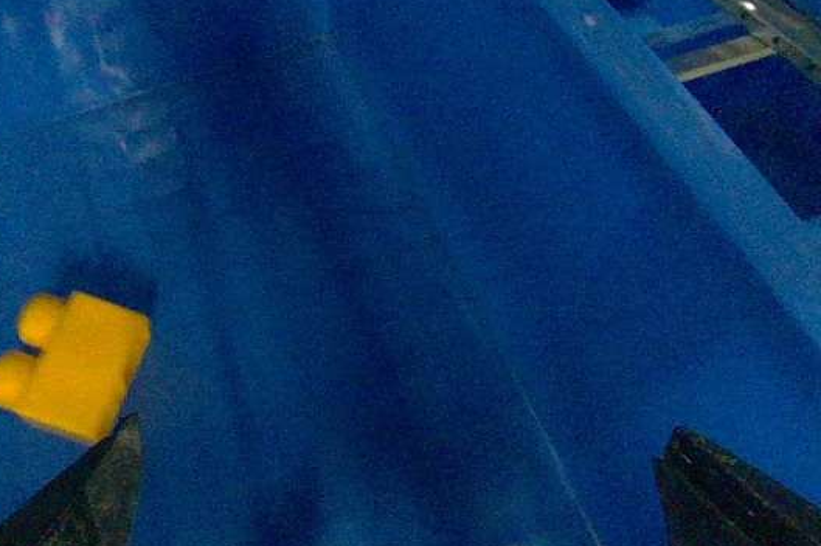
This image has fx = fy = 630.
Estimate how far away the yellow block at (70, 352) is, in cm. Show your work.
True span ≈ 6.2 cm
Endpoints: (39, 427), (93, 297)
Span in pixels = √((93 - 39)² + (427 - 297)²) = 141 px
Distance from the camera = focal length × true span / span in pixels = 630 × 6.2 / 141 = 27.7 cm
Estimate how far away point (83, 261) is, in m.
0.37
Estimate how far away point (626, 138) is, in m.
0.18
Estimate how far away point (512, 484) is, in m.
0.27
